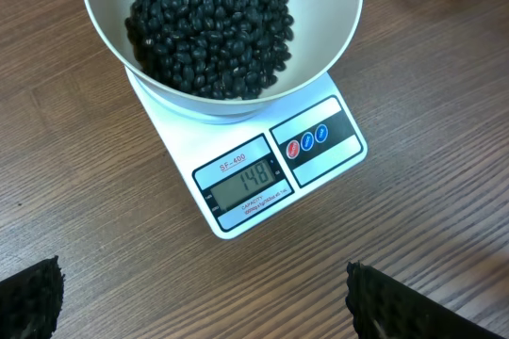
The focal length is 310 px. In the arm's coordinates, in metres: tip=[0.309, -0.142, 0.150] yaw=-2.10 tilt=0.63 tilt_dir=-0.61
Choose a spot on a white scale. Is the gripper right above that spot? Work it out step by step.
White scale: at (254, 161)
Where the gripper would land: (200, 243)
Offset right in the image: about 0.043 m
Offset up in the image: about 0.066 m
Image right, in the arm's axes = (cos(yaw), sin(yaw)) = (cos(-2.10), sin(-2.10)) = (-0.505, -0.863)
Image up, in the arm's axes = (-sin(yaw), cos(yaw)) = (0.863, -0.505)
Move = offset right * image right + offset up * image up = 0.043 * (-0.505, -0.863) + 0.066 * (0.863, -0.505) = (0.035, -0.070) m
Target = tip + move = (0.309, -0.142) + (0.035, -0.070) = (0.344, -0.212) m
Length of the move = sqrt(0.035^2 + (-0.070)^2) = 0.078 m
Lined up (within 0.02 m)? 0.078 >= 0.02, so no
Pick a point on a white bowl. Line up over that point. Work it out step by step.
White bowl: at (327, 18)
Where the gripper would land: (200, 243)
Offset right in the image: about 0.085 m
Offset up in the image: about 0.156 m
Image right, in the arm's axes = (cos(yaw), sin(yaw)) = (cos(-2.10), sin(-2.10)) = (-0.505, -0.863)
Image up, in the arm's axes = (-sin(yaw), cos(yaw)) = (0.863, -0.505)
Move = offset right * image right + offset up * image up = 0.085 * (-0.505, -0.863) + 0.156 * (0.863, -0.505) = (0.092, -0.152) m
Target = tip + move = (0.309, -0.142) + (0.092, -0.152) = (0.401, -0.294) m
Length of the move = sqrt(0.092^2 + (-0.152)^2) = 0.178 m
Lined up before moving (within 0.02 m)? 0.178 >= 0.02, so no
